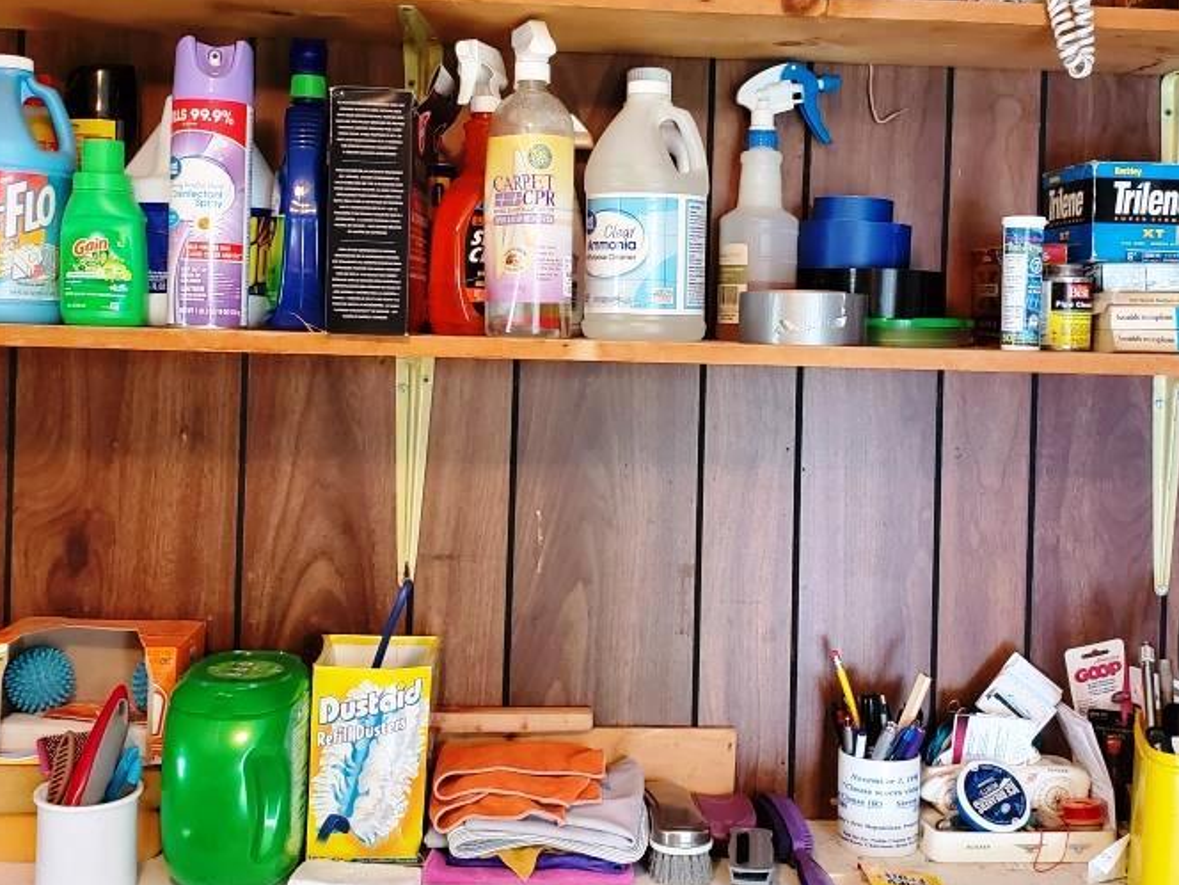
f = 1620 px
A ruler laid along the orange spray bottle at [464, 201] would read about 27 cm.
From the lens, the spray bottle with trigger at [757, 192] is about 159 cm away.
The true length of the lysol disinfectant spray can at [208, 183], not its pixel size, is 24 cm.
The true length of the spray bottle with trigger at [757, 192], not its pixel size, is 28 cm.
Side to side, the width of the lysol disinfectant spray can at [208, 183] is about 7 cm.
